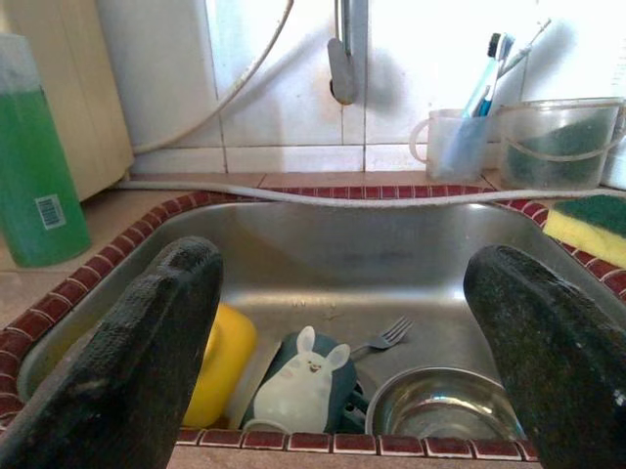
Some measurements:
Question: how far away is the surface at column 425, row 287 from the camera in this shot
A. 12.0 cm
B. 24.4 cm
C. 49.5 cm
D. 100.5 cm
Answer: C

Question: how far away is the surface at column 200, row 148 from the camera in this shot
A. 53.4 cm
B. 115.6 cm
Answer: A

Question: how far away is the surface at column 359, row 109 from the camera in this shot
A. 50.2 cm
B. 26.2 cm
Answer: A

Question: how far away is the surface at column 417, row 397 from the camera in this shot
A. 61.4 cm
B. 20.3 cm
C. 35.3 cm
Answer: C

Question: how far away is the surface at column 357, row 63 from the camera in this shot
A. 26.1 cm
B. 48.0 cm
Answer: B

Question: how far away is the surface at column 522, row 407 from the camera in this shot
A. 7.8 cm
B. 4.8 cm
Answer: A

